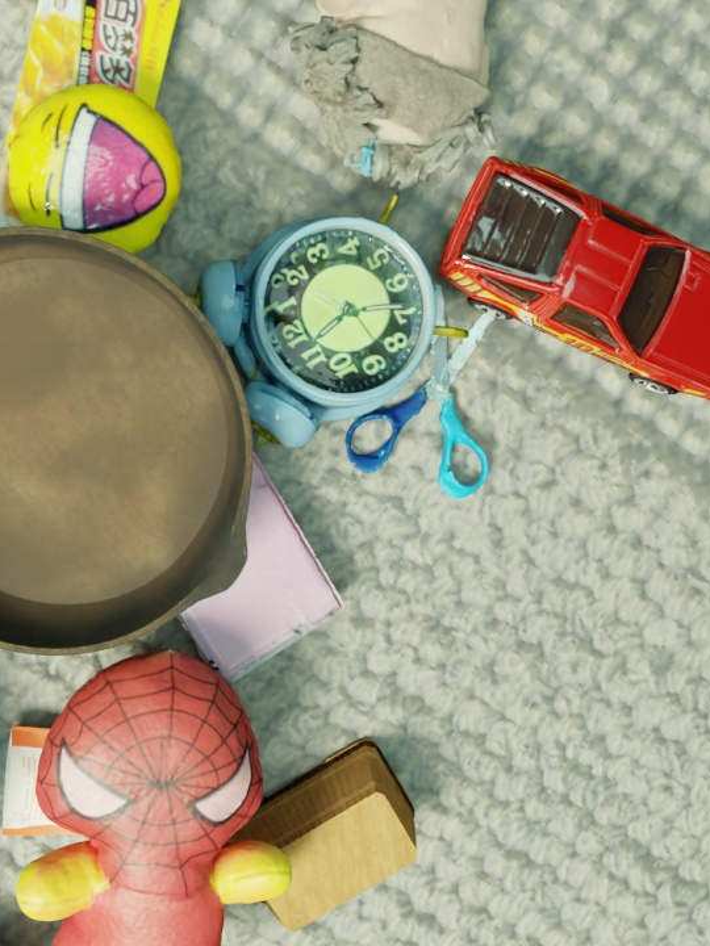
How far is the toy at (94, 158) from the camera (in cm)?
64.3
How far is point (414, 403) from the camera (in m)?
0.705
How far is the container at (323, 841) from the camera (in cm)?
72.1
